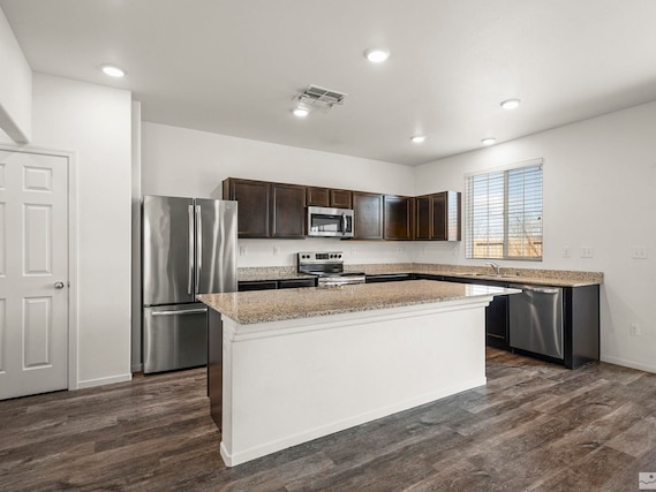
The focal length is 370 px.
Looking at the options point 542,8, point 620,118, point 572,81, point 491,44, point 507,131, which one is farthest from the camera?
point 507,131

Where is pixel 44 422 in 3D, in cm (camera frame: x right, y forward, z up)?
(-199, 267, -124)

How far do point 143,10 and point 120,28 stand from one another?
0.31 metres

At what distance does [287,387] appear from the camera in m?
2.26

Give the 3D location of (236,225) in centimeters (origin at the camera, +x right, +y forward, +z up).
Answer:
(-101, 417, 23)

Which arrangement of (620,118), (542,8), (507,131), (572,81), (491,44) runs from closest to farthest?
(542,8) < (491,44) < (572,81) < (620,118) < (507,131)

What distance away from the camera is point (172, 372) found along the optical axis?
374 centimetres

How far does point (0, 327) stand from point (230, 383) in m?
2.26

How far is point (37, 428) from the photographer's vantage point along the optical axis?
2.59m

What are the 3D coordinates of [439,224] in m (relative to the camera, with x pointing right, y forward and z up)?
(1.71, 5.60, 0.33)

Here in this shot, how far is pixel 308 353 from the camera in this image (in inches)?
91.9

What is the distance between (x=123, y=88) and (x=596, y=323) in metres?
5.30

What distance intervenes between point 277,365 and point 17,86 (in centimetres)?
274

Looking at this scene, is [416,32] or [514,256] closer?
[416,32]

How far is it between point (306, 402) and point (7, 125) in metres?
2.85

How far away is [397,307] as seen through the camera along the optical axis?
8.10 ft

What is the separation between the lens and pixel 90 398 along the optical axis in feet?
10.1

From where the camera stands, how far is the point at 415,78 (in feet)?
10.4

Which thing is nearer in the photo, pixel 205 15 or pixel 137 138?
pixel 205 15

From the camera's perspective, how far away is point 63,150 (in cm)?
324

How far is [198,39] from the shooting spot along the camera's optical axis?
2.63 metres

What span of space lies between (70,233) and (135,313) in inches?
38.1

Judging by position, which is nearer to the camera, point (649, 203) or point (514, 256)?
point (649, 203)
